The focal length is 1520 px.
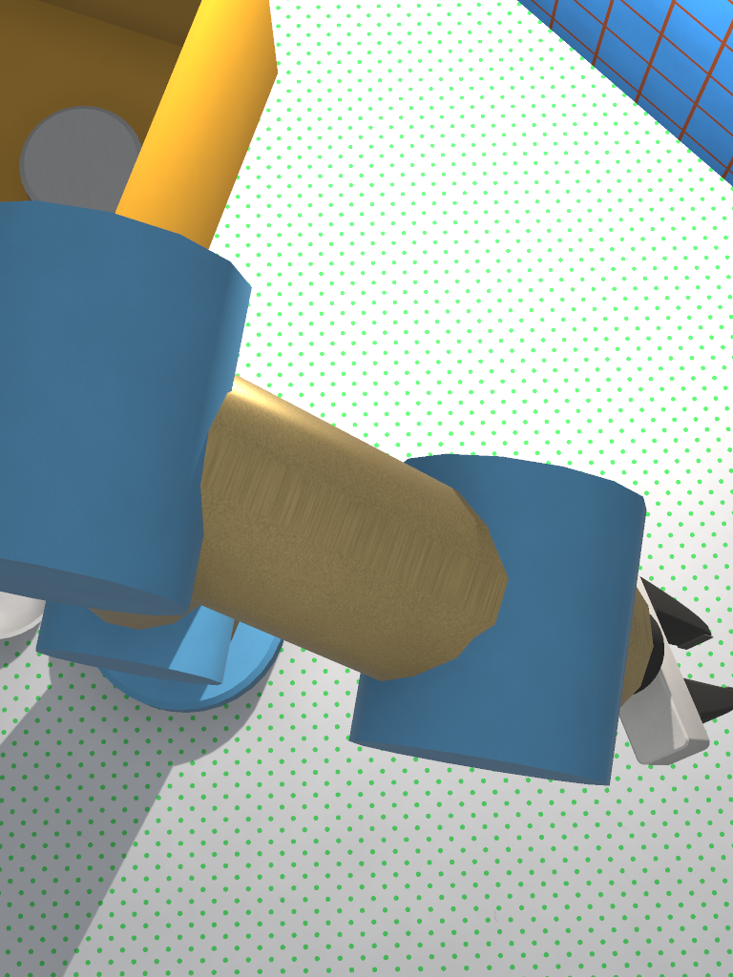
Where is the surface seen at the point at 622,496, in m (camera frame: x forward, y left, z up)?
(0.578, -0.097, -0.003)

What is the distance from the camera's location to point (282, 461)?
1.654ft

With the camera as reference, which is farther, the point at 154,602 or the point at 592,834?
the point at 592,834

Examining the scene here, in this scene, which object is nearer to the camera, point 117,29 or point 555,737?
point 555,737

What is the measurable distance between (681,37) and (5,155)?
1.542ft

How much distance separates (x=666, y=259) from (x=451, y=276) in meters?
0.150

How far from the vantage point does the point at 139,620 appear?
0.737m

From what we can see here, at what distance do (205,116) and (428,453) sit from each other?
0.874ft

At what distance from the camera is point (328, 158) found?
3.533 ft

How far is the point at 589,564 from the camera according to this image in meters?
0.564

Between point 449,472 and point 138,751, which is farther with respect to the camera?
point 138,751

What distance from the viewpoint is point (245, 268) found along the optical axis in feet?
3.477

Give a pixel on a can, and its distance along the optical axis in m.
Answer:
(79, 158), 1.036 m

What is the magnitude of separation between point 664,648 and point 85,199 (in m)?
0.522

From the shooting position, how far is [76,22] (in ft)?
3.595

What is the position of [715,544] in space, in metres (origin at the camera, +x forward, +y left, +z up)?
(1.019, -0.233, -0.037)

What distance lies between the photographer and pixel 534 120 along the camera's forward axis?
1083 millimetres

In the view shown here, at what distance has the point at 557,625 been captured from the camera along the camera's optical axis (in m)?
0.555
